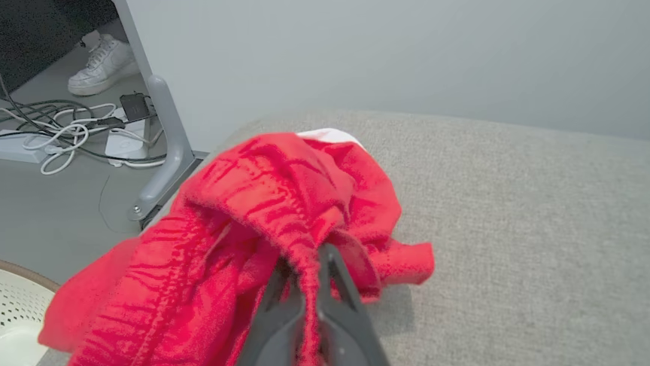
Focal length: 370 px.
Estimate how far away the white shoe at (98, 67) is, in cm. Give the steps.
Real span ~ 13.0 cm
Opposite edges: (90, 51), (109, 87)
Apparent span = sqrt((109 - 90)**2 + (87 - 51)**2) = 41 px
Distance = focal length * real span / apparent span = 370 * 13.0 / 41 = 117.3 cm
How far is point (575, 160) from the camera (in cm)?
24.9
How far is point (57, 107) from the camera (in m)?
1.09
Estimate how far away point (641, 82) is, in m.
0.46
